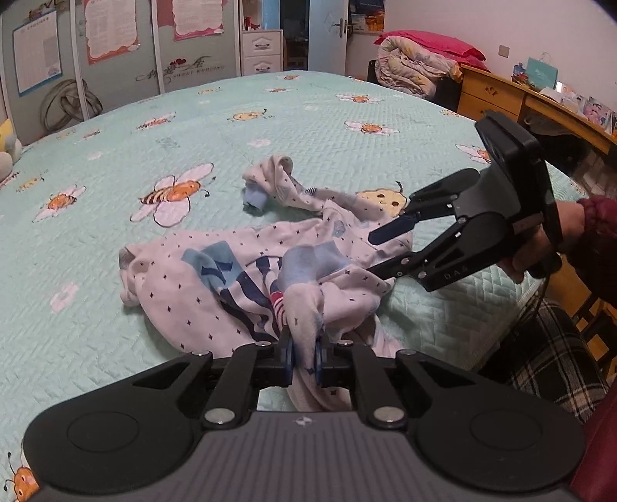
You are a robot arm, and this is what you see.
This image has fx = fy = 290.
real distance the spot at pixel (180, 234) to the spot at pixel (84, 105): 232 centimetres
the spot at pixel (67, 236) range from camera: 36 centimetres
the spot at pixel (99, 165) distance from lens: 57 centimetres
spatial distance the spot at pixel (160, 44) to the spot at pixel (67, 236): 218 centimetres
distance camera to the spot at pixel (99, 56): 133 centimetres
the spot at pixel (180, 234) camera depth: 31 centimetres
